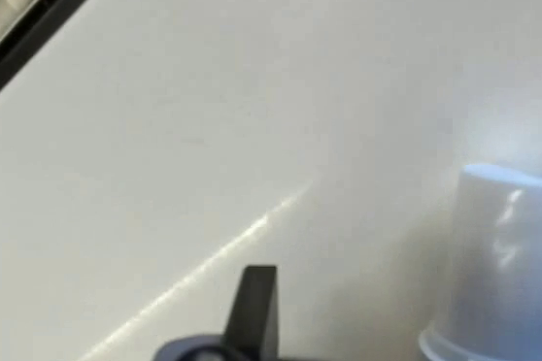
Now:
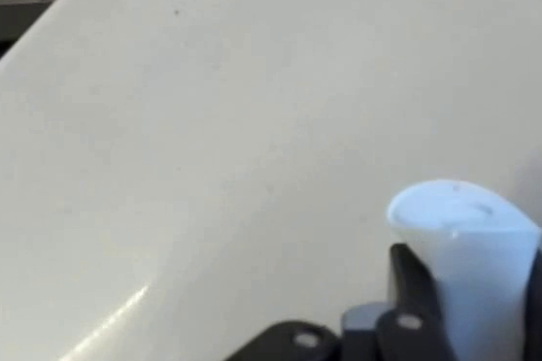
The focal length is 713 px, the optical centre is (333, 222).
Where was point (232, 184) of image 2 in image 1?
[400, 120]
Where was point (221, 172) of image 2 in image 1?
[388, 104]
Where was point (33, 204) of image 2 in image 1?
[160, 129]
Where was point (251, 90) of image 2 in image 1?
[437, 0]
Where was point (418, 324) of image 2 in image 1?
on the gripper
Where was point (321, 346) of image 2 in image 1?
on the gripper
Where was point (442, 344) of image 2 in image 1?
on the gripper
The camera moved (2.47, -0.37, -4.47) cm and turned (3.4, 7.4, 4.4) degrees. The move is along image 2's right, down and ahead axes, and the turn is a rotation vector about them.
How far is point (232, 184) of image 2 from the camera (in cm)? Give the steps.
Match in image 1: (400, 120)
Lens distortion: small
Corrected for the turn = (400, 120) rotated by (-3.4, -7.4, -4.4) degrees = (301, 162)
Parallax in x = 301 − 232 = 69 px
Pixels from centre = 301 − 333 = -32 px
Depth = (focal length × move right − pixels from centre × move ahead) / parallax = (713 × 2.47 − (-32) × (-4.47)) / 69 = (1761.11 − 143.04) / 69 = 1618.07 / 69 = 23.5 cm
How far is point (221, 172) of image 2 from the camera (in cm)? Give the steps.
Match in image 1: (388, 104)
Lens distortion: small
Corrected for the turn = (388, 104) rotated by (-3.4, -7.4, -4.4) degrees = (288, 147)
Parallax in x = 288 − 221 = 67 px
Pixels from centre = 288 − 333 = -45 px
Depth = (focal length × move right − pixels from centre × move ahead) / parallax = (713 × 2.47 − (-45) × (-4.47)) / 67 = (1761.11 − 201.15) / 67 = 1559.96 / 67 = 23.3 cm
